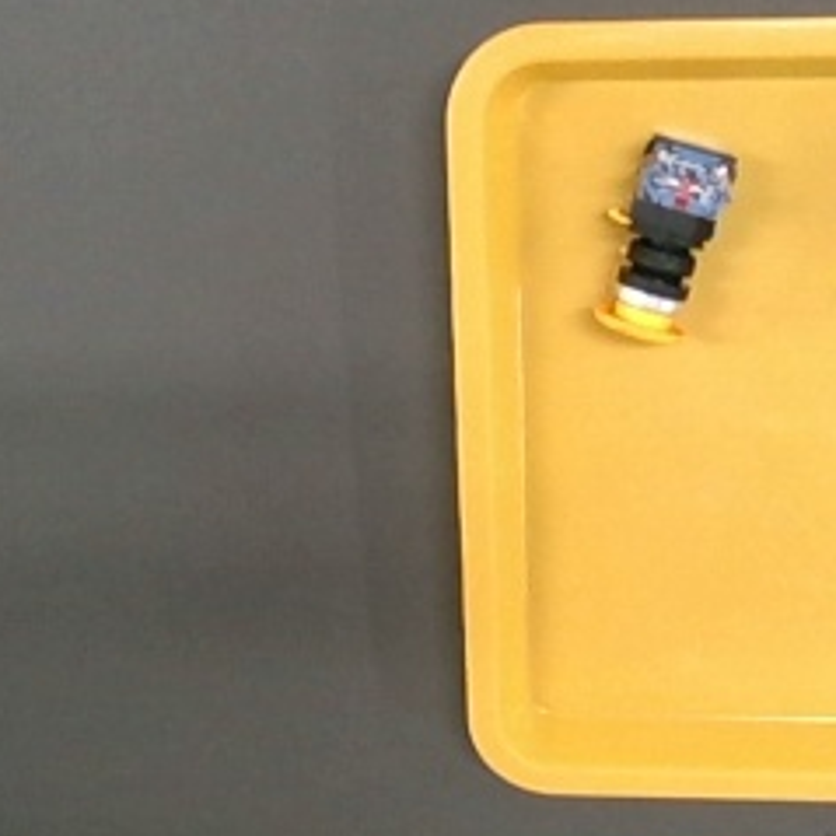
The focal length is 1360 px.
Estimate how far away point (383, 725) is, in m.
0.64
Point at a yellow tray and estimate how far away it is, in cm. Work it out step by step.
Position in the image: (785, 547)
Opposite edges: (801, 22), (801, 799)
Size in the image = 799 - 22 = 777 px
True size ≈ 33.7 cm
Depth = focal length · true size / size in the image = 1360 · 33.7 / 777 = 59.0 cm
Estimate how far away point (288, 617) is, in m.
0.63
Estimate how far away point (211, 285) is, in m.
0.58
